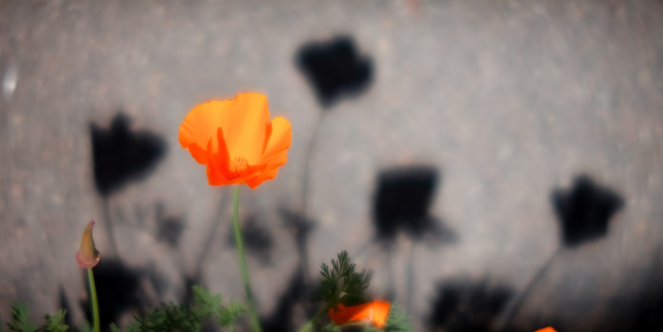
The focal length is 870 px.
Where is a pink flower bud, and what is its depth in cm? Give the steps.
Position in the image: (88, 249)
Edges: (88, 267), (90, 221)
Size in the image = √((90 - 88)² + (267 - 221)²) = 46 px
Actual size ≈ 2.1 cm
Distance = focal length × actual size / size in the image = 870 × 2.1 / 46 = 39.7 cm
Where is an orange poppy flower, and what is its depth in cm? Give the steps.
Position in the image: (236, 140)
Edges: (180, 127), (286, 151)
Size in the image = √((286 - 180)² + (151 - 127)²) = 109 px
Actual size ≈ 5.0 cm
Distance = focal length × actual size / size in the image = 870 × 5.0 / 109 = 39.9 cm
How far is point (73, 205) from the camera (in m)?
0.483
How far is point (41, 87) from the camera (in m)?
0.493
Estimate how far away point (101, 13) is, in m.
0.493
